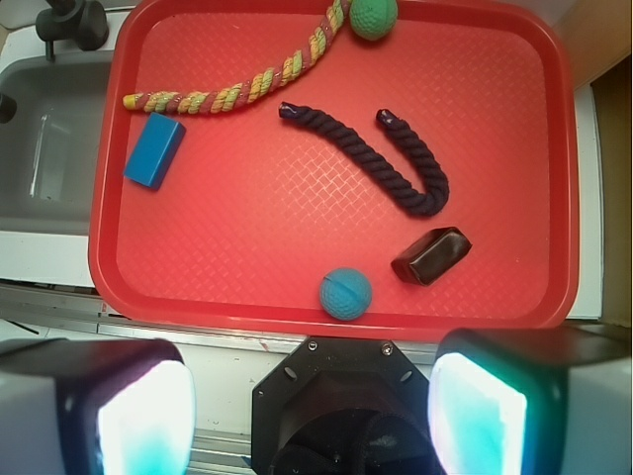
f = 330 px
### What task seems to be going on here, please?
The gripper seems to be positioned to pick up or sort the small objects on the red tray.

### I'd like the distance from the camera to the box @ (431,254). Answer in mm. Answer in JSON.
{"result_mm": 238}

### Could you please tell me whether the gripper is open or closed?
It is open.

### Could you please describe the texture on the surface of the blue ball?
The blue ball has a dimpled surface with a groove running across it.

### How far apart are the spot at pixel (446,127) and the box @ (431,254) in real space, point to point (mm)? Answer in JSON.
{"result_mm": 126}

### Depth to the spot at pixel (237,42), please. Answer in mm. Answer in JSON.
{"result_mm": 300}

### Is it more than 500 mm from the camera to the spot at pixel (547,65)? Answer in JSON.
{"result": false}

